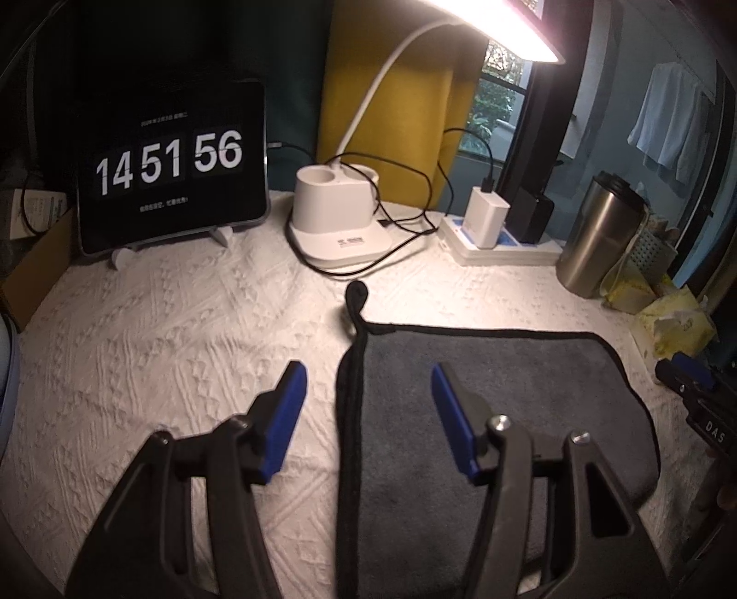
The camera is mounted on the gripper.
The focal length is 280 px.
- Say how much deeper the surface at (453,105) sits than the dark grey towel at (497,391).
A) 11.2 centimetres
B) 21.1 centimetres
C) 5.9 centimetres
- C
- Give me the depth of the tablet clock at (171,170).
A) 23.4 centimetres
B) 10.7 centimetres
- A
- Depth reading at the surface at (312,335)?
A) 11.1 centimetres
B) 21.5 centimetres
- B
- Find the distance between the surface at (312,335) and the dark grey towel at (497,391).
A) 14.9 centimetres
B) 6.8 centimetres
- A
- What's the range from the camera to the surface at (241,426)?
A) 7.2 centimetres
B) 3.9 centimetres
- A
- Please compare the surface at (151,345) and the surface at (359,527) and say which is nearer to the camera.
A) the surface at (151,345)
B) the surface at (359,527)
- B
